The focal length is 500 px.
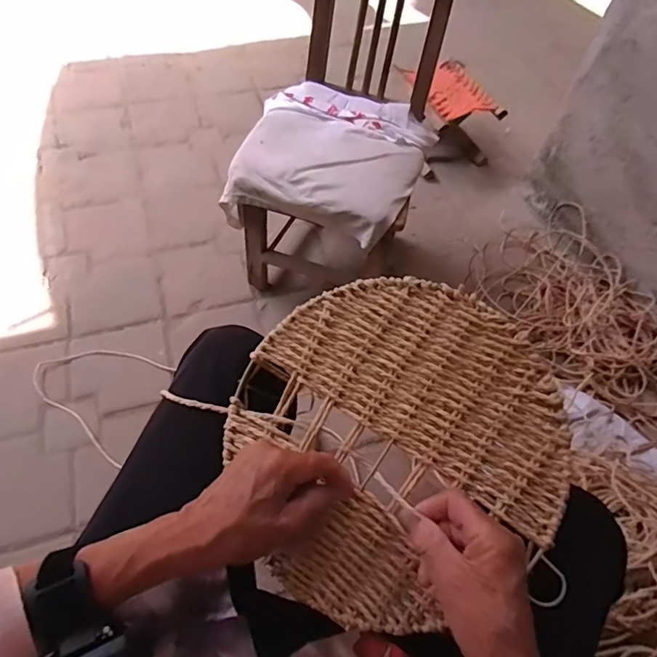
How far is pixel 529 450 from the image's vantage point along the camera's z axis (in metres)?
0.402

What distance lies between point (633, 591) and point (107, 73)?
196.3 centimetres

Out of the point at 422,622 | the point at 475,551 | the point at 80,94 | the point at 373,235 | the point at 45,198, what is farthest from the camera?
the point at 80,94

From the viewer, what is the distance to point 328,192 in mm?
898

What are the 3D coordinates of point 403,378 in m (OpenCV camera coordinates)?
(0.065, 0.043, 0.428)

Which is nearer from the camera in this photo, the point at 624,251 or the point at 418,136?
the point at 418,136

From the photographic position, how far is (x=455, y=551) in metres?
0.332

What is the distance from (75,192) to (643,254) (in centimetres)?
142.8

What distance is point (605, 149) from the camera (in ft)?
3.845

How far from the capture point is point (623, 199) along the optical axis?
3.790 ft

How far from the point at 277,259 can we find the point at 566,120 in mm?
831

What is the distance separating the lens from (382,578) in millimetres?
396

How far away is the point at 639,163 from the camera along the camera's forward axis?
1096 mm

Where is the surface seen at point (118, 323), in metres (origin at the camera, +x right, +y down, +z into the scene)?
(-0.466, -0.011, 1.102)

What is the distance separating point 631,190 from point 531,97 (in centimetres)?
151.3

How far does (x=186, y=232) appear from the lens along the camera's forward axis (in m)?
1.293

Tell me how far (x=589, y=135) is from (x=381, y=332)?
1.077 meters

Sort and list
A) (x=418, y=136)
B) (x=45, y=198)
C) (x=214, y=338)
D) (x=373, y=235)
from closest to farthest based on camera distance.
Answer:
(x=214, y=338), (x=373, y=235), (x=418, y=136), (x=45, y=198)

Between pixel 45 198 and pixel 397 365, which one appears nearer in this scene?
pixel 397 365

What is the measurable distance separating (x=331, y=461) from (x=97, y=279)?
3.297ft

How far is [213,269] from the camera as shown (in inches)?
48.21

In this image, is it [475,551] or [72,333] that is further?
[72,333]

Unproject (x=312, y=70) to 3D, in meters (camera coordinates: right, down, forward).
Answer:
(-0.033, -0.549, 1.053)
